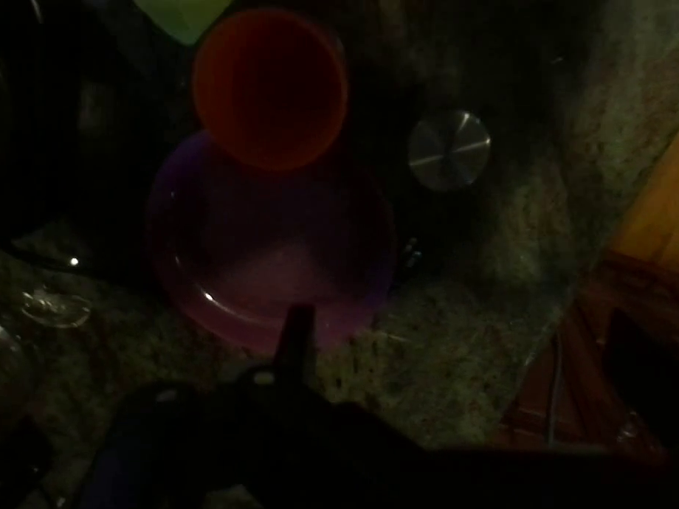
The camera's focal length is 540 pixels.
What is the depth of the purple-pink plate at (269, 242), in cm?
40.8
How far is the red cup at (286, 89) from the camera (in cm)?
26.8
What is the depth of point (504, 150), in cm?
37.6
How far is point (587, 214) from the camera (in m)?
0.393
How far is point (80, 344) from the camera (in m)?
0.508
